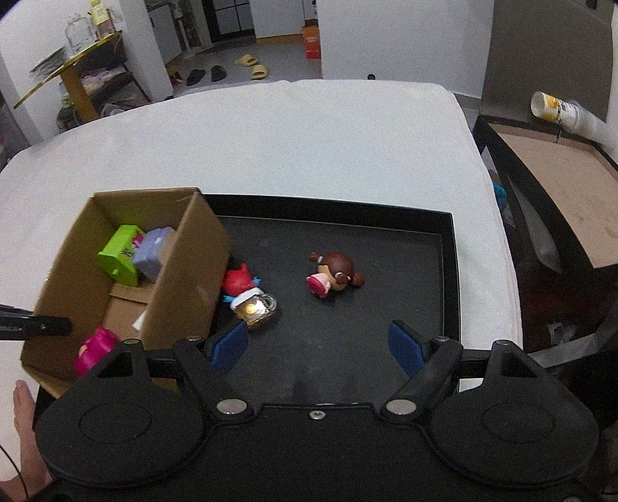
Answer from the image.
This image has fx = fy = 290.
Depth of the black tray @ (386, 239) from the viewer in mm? About 295 millimetres.
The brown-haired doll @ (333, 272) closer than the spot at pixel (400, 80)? Yes.
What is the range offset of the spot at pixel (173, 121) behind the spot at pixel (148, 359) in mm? About 446 millimetres.
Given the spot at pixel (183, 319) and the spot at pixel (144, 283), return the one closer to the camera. The spot at pixel (183, 319).
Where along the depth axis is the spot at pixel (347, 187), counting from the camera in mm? About 350 millimetres.
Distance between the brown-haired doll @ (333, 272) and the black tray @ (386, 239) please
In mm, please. About 79 millimetres.
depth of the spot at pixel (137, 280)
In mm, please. About 271 millimetres.
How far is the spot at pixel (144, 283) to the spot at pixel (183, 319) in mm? About 121 millimetres.
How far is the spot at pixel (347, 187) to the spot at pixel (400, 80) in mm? About 1361 millimetres.
